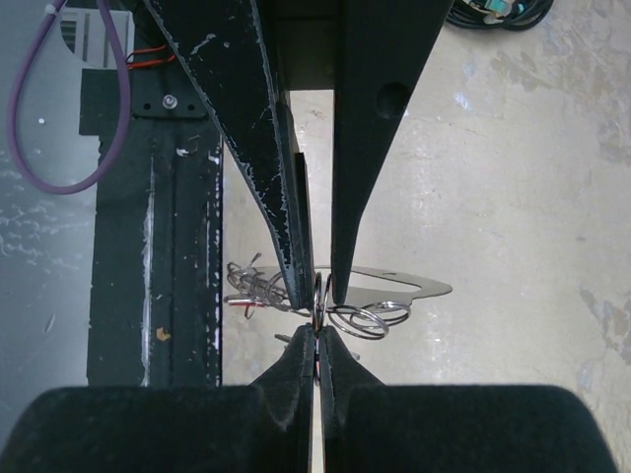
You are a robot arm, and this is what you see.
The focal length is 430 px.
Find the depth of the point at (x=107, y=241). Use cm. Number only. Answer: 38.5
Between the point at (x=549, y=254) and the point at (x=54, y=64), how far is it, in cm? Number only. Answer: 52.2
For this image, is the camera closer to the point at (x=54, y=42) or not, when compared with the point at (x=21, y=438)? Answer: no
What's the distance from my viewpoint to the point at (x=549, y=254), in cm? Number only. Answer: 43.7
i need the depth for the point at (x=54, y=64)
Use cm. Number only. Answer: 40.6
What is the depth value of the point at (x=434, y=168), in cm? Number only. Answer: 43.8
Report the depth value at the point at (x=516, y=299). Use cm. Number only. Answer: 42.5
